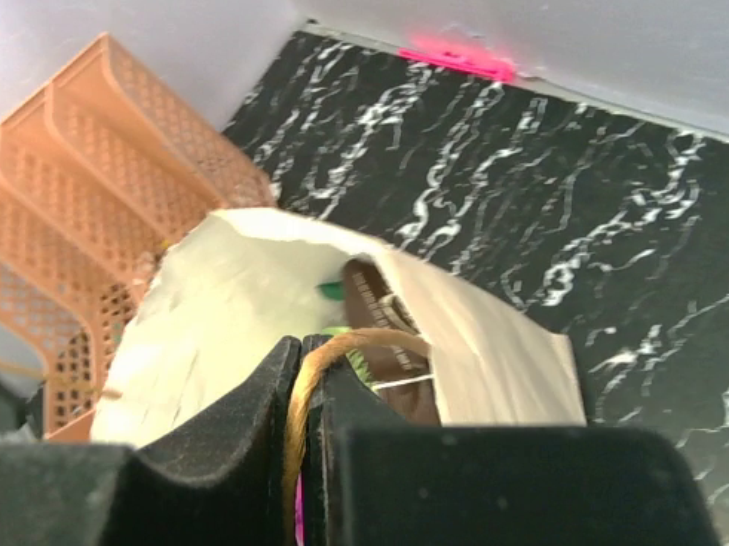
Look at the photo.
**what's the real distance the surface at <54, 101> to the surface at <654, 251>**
about 22.8 inches

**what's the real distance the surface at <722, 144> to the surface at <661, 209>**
about 3.0 inches

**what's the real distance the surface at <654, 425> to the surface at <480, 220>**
about 9.7 inches

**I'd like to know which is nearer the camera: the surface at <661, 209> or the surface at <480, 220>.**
the surface at <661, 209>

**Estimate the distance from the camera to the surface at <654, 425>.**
about 17.8 inches

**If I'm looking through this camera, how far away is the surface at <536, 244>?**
about 22.0 inches

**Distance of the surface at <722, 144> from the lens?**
about 20.3 inches

